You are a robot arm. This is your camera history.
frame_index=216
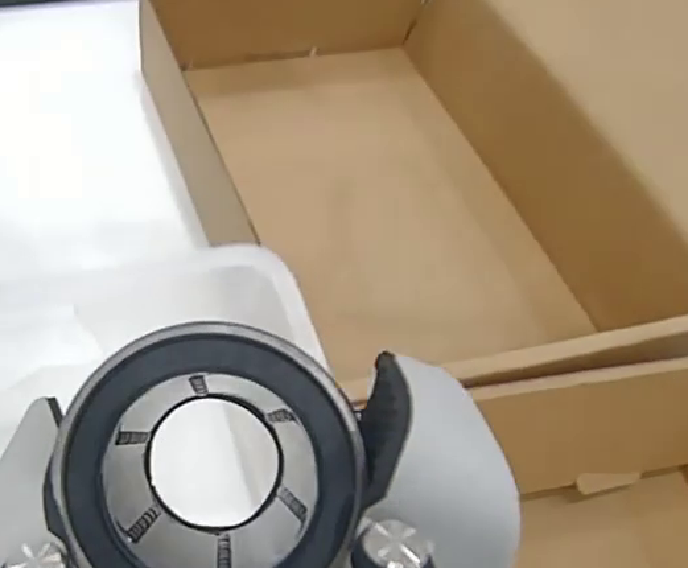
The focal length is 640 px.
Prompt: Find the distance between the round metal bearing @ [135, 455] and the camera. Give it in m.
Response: 0.098 meters

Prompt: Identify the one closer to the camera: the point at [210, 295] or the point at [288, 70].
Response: The point at [210, 295]

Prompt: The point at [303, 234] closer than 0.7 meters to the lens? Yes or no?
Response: Yes

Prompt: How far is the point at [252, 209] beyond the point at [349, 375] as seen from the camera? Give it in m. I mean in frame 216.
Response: 0.058 meters

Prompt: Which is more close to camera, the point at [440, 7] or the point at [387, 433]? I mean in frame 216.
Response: The point at [387, 433]

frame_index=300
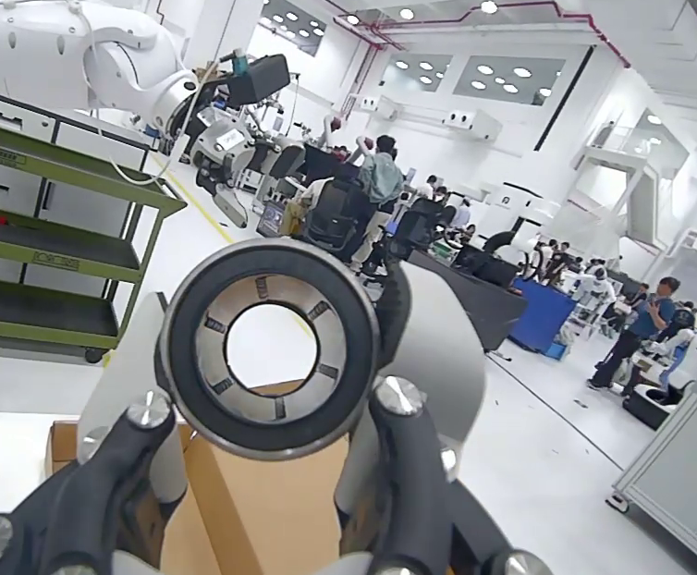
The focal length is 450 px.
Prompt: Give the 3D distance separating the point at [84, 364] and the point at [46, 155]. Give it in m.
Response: 0.792 meters

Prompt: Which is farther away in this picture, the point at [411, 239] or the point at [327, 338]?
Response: The point at [411, 239]

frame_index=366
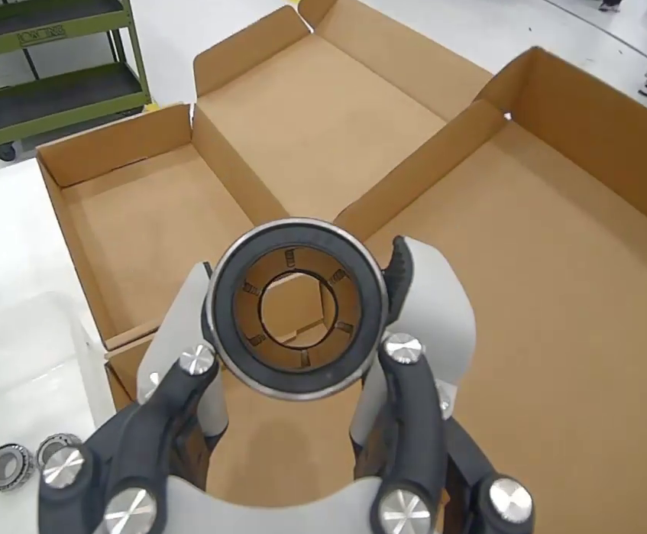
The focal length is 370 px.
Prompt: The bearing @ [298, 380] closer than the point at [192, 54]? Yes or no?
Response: Yes

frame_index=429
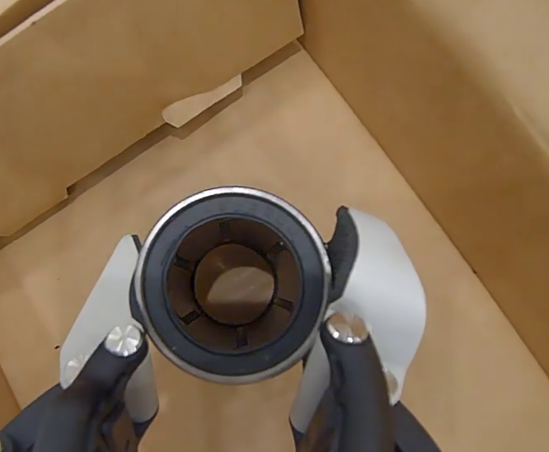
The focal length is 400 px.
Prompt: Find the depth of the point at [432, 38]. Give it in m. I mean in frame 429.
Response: 0.112 meters

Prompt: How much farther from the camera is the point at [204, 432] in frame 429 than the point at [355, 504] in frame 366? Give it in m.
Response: 0.098 meters

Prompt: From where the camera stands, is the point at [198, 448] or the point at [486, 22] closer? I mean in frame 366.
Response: The point at [198, 448]

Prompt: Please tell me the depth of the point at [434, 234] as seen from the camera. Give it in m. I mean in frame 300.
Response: 4.174 meters

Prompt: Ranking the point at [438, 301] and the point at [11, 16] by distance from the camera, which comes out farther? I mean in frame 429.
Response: The point at [438, 301]

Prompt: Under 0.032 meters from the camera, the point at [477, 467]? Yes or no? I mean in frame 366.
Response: No

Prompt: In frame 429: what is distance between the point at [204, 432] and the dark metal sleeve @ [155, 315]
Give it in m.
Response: 0.089 meters

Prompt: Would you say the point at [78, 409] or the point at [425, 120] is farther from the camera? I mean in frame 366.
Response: The point at [425, 120]

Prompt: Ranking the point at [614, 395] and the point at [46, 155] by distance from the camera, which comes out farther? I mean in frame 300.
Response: The point at [614, 395]

